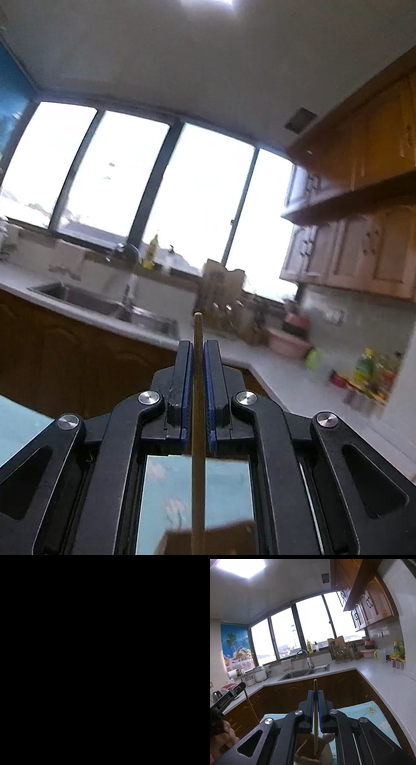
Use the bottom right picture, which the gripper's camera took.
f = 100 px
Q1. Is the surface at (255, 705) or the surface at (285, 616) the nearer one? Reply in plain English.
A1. Between the surface at (255, 705) and the surface at (285, 616), the one closer to the camera is the surface at (255, 705).

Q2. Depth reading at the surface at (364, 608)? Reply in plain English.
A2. From the lens, the surface at (364, 608) is about 92.4 centimeters away.

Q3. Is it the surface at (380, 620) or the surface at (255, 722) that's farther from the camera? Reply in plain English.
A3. Of the surface at (380, 620) and the surface at (255, 722), the more distant from the viewpoint is the surface at (255, 722).

